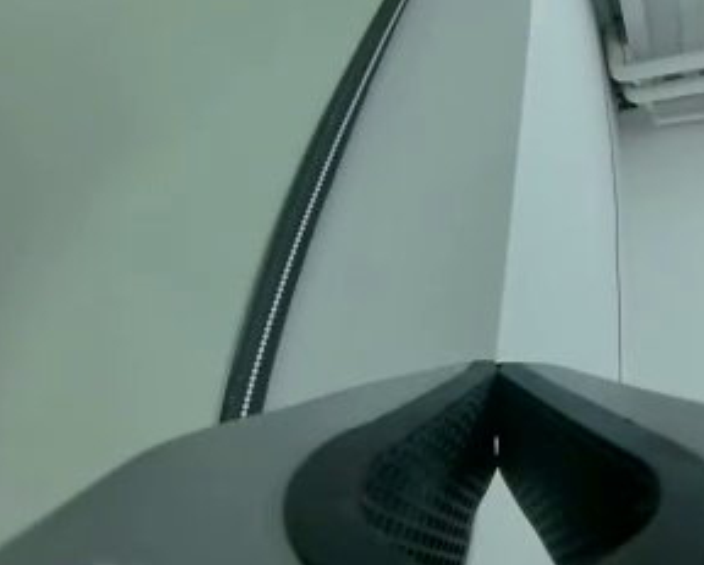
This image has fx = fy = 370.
Query: How far is the surface at (x=551, y=162) from where the picture was taken?
Result: 34.2 centimetres
Query: Kindly provide the distance between the surface at (x=233, y=216) and the surface at (x=636, y=174).
Result: 188.4 centimetres
Query: Of the surface at (x=443, y=377) and the surface at (x=636, y=174), which has the smaller depth?
Result: the surface at (x=443, y=377)
Query: Tell me which of the surface at (x=358, y=343) and the surface at (x=697, y=113) sits nearer to the lens.
Result: the surface at (x=358, y=343)
Query: Say the depth of the surface at (x=162, y=338).
Result: 33.0 centimetres
